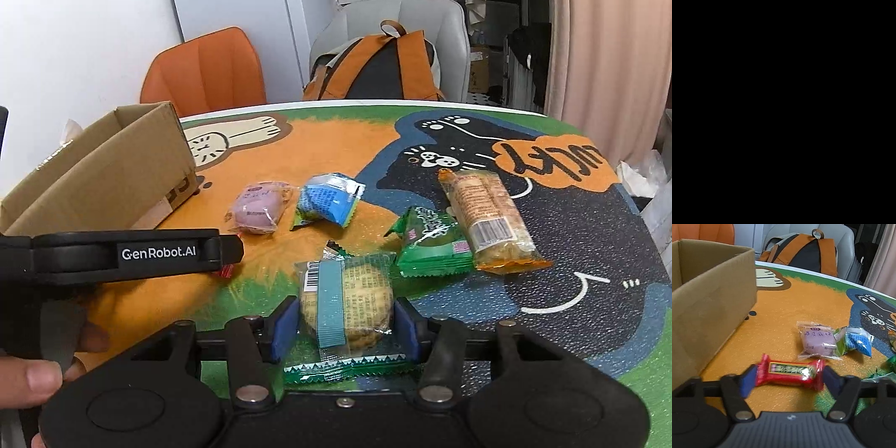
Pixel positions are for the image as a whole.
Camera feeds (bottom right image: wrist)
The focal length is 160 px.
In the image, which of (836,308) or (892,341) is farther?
(836,308)

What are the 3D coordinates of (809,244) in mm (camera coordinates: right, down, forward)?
(114, -413, 639)

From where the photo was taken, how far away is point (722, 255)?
0.592ft

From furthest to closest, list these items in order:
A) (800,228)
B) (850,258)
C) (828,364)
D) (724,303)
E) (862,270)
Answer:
(862,270), (800,228), (850,258), (828,364), (724,303)

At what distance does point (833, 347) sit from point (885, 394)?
113 millimetres

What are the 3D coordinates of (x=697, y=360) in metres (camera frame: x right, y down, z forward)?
(-0.077, 0.022, 0.127)

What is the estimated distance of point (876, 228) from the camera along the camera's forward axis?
5.640 feet

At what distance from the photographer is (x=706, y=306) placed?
120 millimetres

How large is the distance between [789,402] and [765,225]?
1.064m

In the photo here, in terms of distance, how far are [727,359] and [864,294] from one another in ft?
1.175

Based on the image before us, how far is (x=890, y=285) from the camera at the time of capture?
4.408 feet

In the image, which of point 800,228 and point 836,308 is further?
point 800,228

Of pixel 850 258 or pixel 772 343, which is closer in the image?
pixel 772 343

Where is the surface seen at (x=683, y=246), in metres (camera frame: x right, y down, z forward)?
(-0.162, -0.140, 0.190)

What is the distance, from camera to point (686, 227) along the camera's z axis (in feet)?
2.198

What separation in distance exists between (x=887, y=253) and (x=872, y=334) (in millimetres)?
1402

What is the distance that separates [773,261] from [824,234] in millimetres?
319

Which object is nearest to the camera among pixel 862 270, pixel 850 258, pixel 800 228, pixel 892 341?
pixel 892 341

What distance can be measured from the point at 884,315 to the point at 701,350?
1.159 feet

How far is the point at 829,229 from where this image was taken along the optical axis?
66.7 centimetres

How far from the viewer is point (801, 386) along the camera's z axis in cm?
16.4

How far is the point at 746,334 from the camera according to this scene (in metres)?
0.209

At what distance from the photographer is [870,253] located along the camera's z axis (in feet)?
4.302
